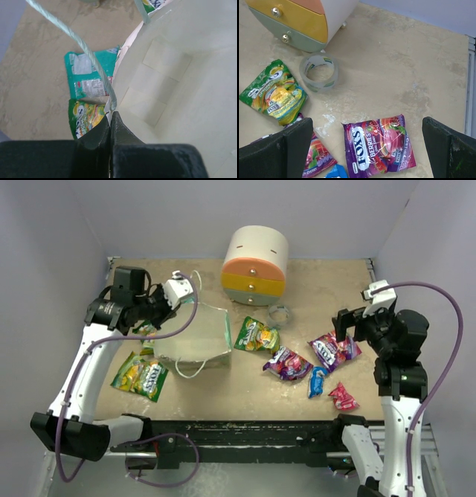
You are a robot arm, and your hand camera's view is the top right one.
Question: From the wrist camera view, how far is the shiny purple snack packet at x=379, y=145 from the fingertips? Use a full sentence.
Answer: Right now, the shiny purple snack packet at x=379, y=145 is 26.9 cm from the gripper tips.

